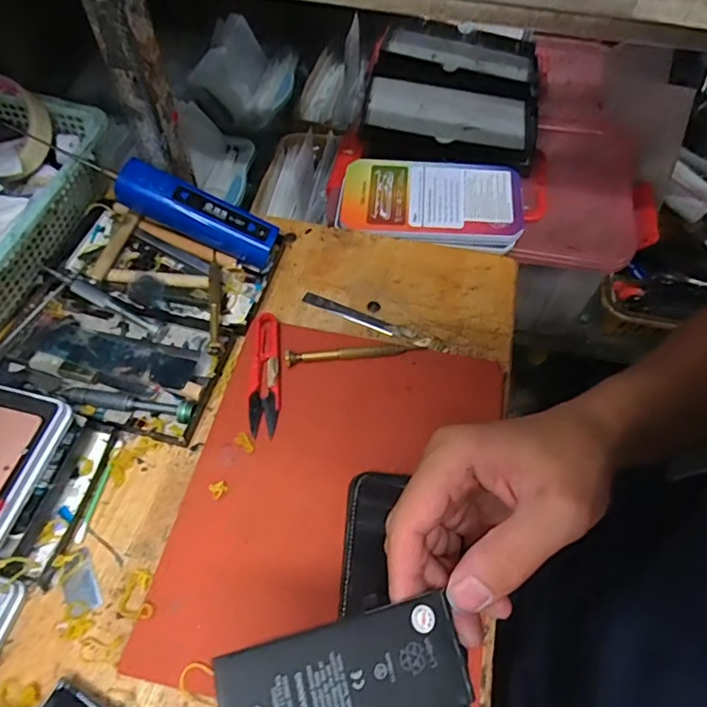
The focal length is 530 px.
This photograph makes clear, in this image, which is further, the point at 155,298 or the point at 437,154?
the point at 437,154

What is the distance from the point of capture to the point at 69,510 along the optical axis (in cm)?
35.2

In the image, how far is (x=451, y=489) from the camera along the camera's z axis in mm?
244

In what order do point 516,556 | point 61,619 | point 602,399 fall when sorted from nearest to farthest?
point 516,556 < point 602,399 < point 61,619

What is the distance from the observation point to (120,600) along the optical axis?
0.33m

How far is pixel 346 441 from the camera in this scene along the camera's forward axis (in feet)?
1.25

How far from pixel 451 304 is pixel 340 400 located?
0.13m

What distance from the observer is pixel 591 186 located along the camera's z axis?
0.56 meters

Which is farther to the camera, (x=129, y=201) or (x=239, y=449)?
(x=129, y=201)

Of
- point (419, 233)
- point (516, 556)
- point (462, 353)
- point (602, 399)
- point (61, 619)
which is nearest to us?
point (516, 556)

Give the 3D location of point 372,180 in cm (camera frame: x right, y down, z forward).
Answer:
(1.9, -17.5, 53.8)

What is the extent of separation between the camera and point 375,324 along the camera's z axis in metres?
0.44

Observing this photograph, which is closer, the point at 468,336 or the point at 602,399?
the point at 602,399

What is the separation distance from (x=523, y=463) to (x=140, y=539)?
9.81 inches

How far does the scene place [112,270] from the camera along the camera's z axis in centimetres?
43.7

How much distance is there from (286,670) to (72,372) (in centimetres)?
28.4

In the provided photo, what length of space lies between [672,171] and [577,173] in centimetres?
11.6

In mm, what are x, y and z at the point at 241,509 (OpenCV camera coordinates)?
(-74, 103, 351)

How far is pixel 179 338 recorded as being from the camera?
0.42 meters

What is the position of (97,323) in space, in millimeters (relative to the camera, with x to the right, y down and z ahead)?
(-206, -25, 428)

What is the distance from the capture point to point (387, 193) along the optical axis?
53.0 cm

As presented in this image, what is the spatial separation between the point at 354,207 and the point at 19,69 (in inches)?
19.56

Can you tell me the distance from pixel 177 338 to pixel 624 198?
472 mm
